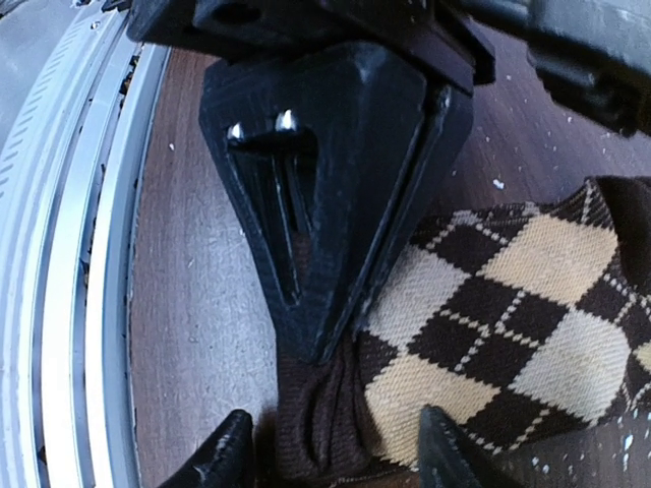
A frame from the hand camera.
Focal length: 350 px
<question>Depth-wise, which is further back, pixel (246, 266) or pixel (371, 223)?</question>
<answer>pixel (246, 266)</answer>
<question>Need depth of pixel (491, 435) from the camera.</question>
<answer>84 millimeters</answer>
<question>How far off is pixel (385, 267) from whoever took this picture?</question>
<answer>88 millimeters</answer>
